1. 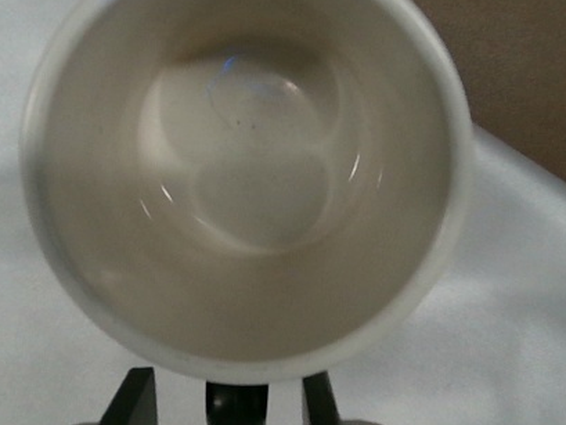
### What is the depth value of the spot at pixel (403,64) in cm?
~16.4 cm.

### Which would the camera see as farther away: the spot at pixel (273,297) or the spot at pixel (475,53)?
The spot at pixel (475,53).

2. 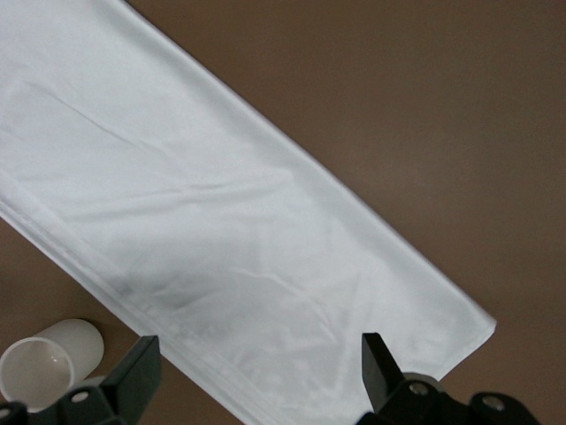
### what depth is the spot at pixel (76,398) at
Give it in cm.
~10.1 cm.

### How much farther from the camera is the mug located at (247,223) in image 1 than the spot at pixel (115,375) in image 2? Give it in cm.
7.0 cm.

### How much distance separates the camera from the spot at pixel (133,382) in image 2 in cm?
~12.2 cm.

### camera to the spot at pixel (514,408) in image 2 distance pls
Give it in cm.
~9.3 cm.

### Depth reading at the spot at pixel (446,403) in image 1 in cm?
~23.1 cm.

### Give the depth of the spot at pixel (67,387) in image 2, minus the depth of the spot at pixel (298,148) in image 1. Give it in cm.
18.1 cm.

